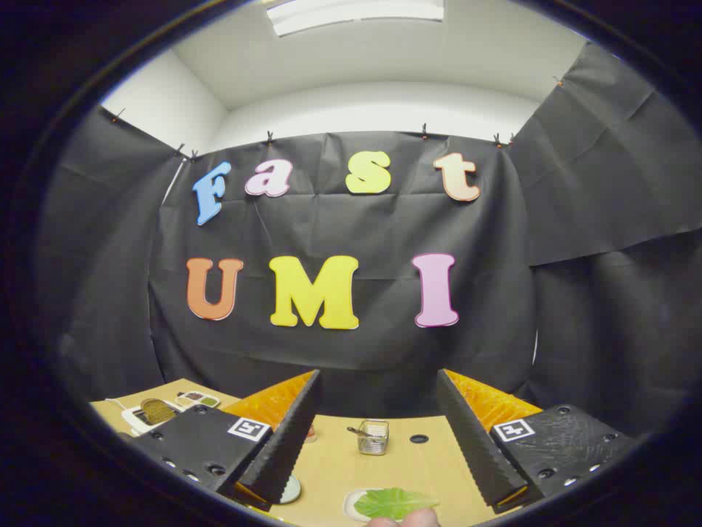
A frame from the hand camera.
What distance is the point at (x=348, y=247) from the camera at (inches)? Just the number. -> 36.1
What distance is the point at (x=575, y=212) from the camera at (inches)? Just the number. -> 18.6
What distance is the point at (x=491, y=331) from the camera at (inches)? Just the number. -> 29.7
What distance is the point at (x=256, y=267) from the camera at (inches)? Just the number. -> 37.4
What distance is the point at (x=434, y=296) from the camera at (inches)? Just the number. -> 32.3
